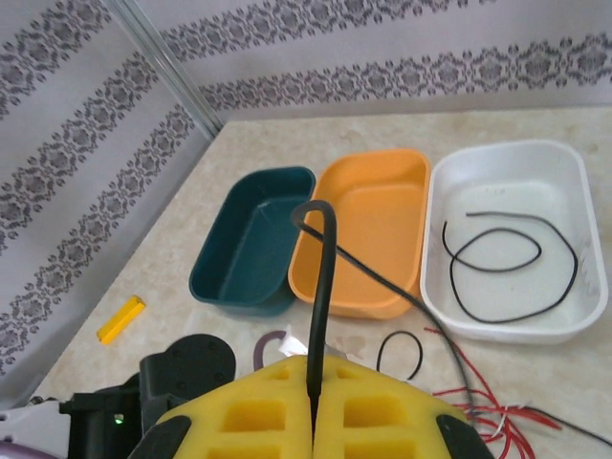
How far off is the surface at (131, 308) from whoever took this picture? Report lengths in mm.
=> 645
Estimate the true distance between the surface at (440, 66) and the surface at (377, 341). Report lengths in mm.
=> 422
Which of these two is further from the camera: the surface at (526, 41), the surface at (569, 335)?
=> surface at (526, 41)
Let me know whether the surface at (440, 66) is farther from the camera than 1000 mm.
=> no
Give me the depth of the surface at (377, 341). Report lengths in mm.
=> 452
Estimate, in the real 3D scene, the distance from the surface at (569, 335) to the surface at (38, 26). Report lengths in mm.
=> 861
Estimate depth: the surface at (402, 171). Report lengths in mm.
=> 554
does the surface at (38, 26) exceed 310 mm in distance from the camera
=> yes
